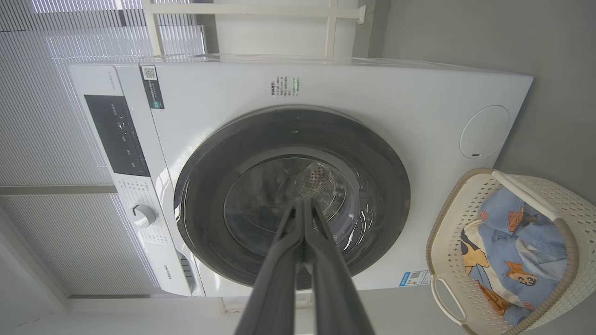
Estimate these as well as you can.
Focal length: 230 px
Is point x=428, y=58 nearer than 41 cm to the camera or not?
No.

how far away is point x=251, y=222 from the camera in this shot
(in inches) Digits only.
21.0

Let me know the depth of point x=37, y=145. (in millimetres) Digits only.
1080

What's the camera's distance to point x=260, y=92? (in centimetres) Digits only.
36.4

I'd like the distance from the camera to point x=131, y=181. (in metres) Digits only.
0.434

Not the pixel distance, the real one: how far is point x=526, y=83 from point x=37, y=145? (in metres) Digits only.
1.838

